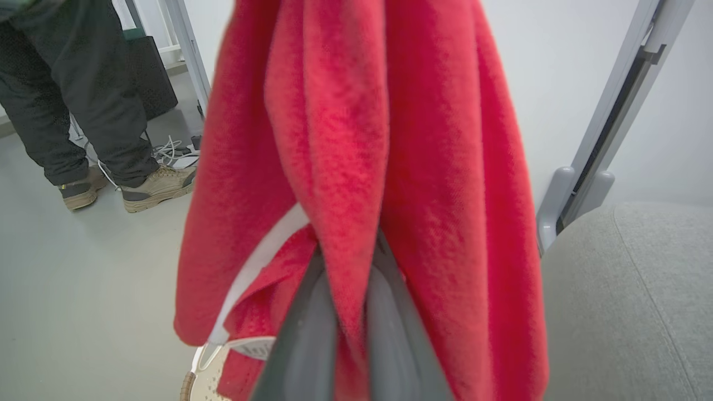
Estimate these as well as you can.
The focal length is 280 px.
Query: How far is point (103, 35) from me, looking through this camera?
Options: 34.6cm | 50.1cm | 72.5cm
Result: 72.5cm
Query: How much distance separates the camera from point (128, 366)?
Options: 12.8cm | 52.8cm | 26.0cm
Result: 52.8cm
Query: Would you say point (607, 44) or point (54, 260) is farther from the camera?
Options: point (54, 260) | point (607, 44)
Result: point (54, 260)
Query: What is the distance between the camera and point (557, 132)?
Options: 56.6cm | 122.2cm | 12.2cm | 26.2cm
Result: 56.6cm
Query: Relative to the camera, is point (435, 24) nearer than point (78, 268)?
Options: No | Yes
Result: Yes
